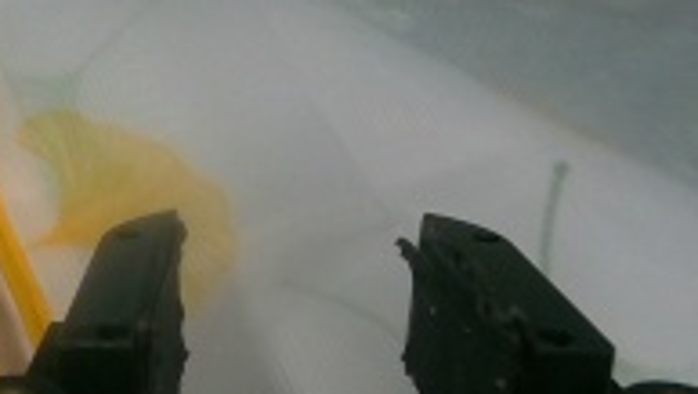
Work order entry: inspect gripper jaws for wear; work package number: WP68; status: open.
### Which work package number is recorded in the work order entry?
The recorded work package number is WP68.

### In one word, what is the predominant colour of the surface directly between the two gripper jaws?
White

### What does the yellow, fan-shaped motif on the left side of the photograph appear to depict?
A ginkgo leaf

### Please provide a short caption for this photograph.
Two black gripper jaws are positioned above a pale surface bearing a yellow leaf design.

### Tell me the distance between the point at <345, 70> and the point @ <323, 175>. (in cm)
2.9 centimeters.

### i need the depth for the point at <316, 193>
(in cm)
16.1 centimeters.

